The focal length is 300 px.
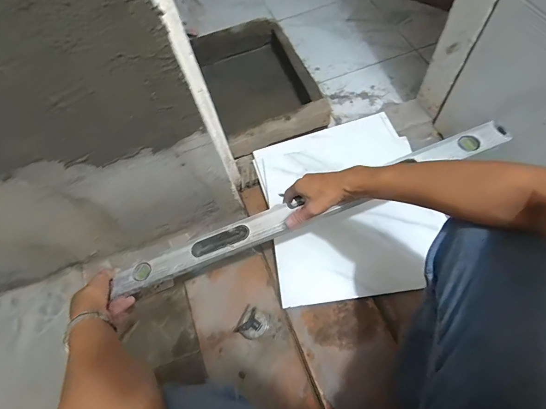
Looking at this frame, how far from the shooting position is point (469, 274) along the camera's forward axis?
15.43 inches

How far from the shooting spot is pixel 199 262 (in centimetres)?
55.2

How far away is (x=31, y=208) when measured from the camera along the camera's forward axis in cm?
56.1

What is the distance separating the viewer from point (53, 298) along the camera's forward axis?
747 millimetres

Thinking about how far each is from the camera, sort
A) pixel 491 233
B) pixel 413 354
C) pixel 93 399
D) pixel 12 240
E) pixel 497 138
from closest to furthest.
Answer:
pixel 93 399, pixel 491 233, pixel 413 354, pixel 497 138, pixel 12 240

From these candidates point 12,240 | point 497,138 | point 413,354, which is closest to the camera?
point 413,354

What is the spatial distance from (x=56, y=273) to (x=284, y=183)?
614mm

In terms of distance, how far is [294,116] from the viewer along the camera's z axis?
81.3 centimetres

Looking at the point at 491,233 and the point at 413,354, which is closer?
the point at 491,233

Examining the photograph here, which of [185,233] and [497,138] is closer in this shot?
[497,138]

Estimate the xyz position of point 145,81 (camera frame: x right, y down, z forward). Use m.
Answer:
(-0.176, -0.169, 0.422)

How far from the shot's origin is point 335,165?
2.559ft

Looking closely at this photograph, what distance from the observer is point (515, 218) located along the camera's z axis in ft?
1.096

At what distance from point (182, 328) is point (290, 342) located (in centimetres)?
25.8

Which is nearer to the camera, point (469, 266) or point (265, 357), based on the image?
point (469, 266)

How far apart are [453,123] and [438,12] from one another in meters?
0.506

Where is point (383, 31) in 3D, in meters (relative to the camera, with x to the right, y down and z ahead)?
(0.381, -0.596, 1.038)

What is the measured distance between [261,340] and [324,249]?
244 mm

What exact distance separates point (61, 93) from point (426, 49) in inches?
40.23

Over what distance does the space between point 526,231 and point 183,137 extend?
1.645 feet

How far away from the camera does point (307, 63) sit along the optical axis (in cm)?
104.3

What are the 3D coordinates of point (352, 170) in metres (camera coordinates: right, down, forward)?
(0.130, -0.055, 0.494)

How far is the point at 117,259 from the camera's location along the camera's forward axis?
0.790m
